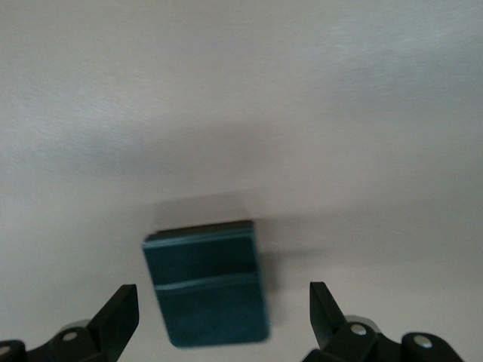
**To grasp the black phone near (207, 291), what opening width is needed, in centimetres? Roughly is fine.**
~7 centimetres.

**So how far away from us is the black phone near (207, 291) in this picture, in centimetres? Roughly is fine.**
~18 centimetres.

